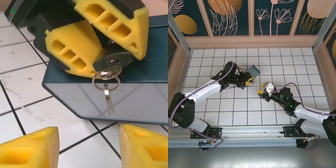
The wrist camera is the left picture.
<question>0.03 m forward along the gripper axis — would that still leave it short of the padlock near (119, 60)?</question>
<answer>Yes.</answer>
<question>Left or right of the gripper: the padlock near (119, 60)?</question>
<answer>Right.</answer>
